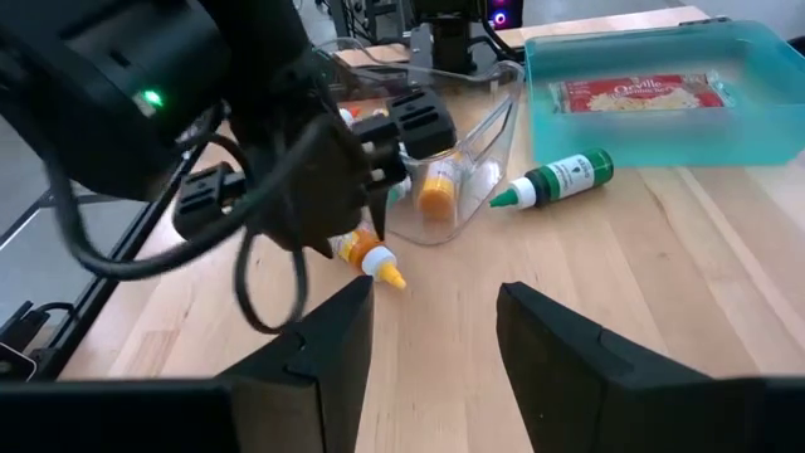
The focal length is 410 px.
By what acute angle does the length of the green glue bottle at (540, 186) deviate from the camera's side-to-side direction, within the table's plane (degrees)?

17

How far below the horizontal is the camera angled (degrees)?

45

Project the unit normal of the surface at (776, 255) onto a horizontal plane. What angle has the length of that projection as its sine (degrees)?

0

